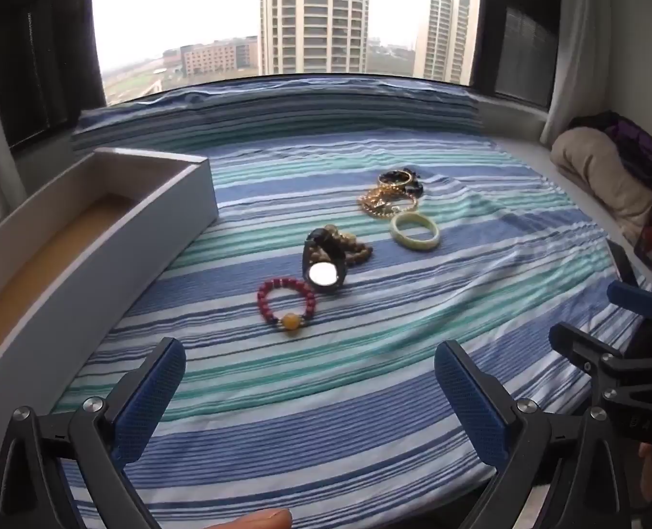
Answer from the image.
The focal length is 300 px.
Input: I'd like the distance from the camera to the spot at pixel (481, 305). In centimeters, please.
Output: 34.0 centimeters
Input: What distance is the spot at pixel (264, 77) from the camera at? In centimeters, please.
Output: 69.4 centimeters
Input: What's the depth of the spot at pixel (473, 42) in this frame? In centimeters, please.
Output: 77.7 centimeters
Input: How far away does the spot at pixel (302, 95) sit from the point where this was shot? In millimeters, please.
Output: 650 millimeters
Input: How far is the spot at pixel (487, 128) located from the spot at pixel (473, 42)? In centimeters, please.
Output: 35.8 centimeters
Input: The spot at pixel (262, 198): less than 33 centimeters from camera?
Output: no
